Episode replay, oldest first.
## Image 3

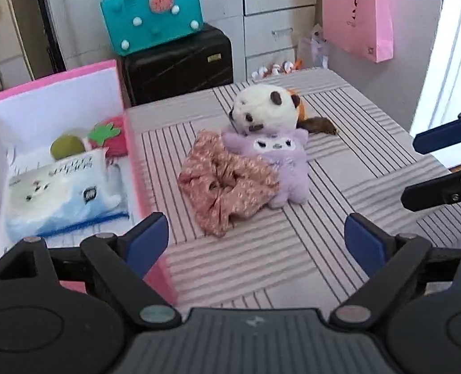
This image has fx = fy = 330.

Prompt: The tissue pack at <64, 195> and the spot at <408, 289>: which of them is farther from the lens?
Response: the tissue pack at <64, 195>

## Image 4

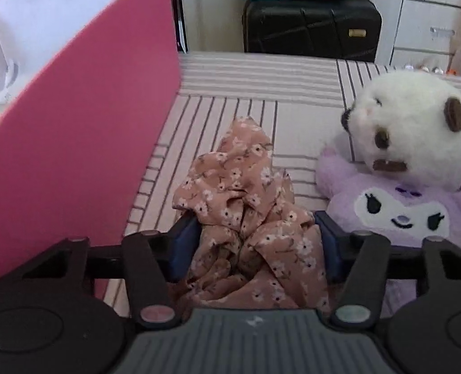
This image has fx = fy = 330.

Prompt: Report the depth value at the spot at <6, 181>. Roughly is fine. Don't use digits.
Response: nine centimetres

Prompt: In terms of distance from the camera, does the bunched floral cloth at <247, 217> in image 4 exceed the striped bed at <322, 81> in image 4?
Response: no

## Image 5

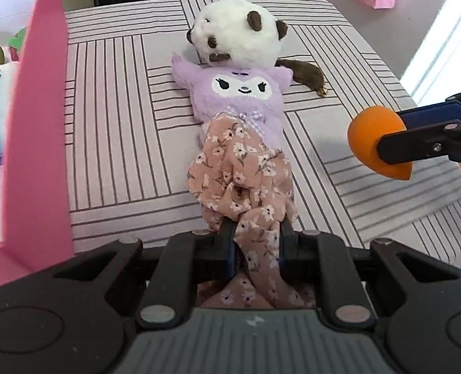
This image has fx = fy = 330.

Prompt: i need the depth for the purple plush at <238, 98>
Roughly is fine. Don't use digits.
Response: twenty-five centimetres

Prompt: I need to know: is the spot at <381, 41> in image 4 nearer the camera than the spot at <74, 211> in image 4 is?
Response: no

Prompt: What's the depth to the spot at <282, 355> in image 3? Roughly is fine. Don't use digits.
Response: five centimetres

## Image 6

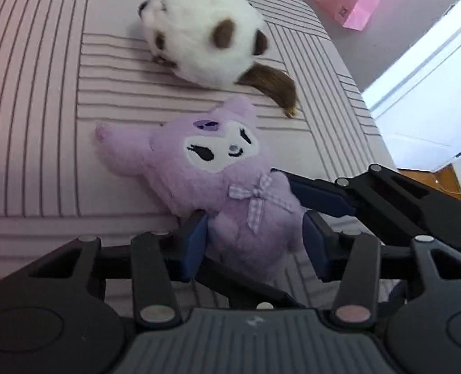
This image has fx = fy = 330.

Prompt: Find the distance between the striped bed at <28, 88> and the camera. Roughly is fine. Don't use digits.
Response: seventeen centimetres

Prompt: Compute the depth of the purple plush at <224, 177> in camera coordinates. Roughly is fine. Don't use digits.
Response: sixteen centimetres

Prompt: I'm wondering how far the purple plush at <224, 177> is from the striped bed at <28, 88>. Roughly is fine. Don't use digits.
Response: fourteen centimetres

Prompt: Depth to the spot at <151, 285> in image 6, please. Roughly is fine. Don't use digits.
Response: eight centimetres

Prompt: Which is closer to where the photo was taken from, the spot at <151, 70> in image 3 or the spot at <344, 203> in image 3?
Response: the spot at <344, 203> in image 3

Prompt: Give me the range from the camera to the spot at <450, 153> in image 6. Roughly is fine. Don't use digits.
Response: one hundred thirty-eight centimetres

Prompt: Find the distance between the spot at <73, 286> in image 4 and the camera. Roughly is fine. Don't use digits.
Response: seven centimetres

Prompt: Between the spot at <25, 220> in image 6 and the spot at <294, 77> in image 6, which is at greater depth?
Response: the spot at <294, 77> in image 6

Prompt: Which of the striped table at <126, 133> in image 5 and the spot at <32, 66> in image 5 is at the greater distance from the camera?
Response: the striped table at <126, 133> in image 5

